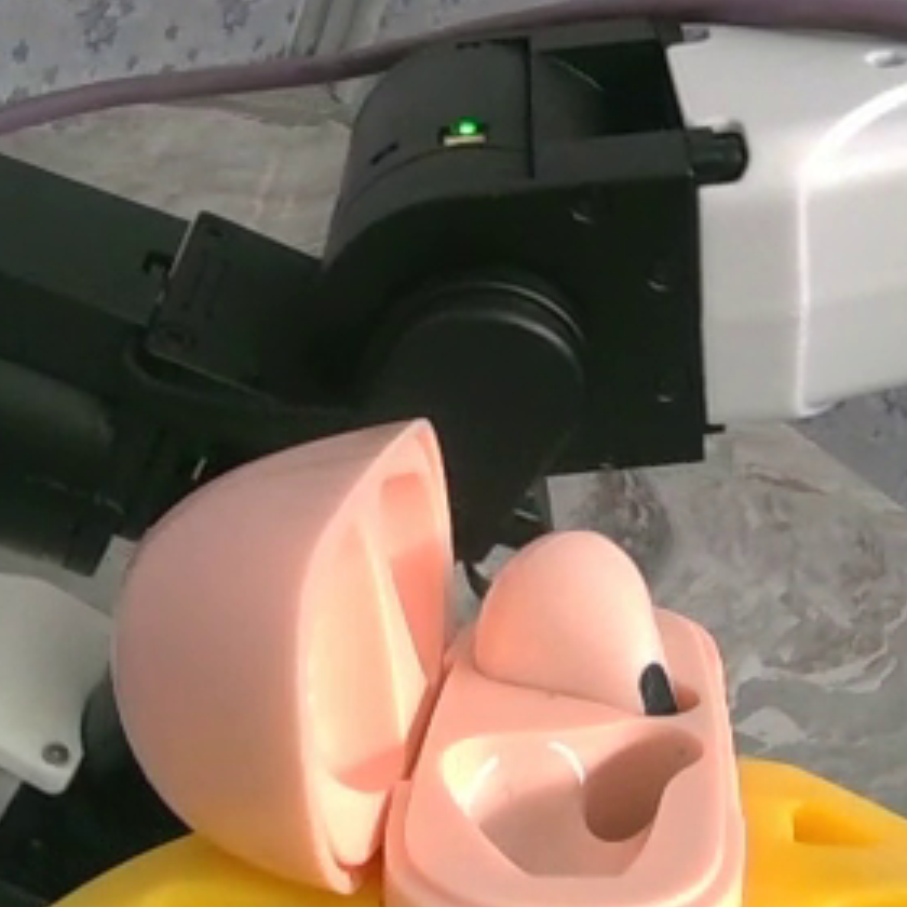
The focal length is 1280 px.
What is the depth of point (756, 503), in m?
0.677
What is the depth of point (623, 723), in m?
0.082
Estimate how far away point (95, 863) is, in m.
0.272
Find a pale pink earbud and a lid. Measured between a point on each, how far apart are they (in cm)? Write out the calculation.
Pale pink earbud: at (568, 620), depth ≈ 9.0 cm
Lid: at (280, 636), depth ≈ 7.2 cm
Difference across the image ≈ 1.7 cm
Depth difference = 9.0 − 7.2 = 1.8 cm
Distance = √(difference across the image² + depth difference²) = √(1.7² + 1.8²) = 2.5 cm
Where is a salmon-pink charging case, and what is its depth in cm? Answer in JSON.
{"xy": [545, 827], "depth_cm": 7.8}
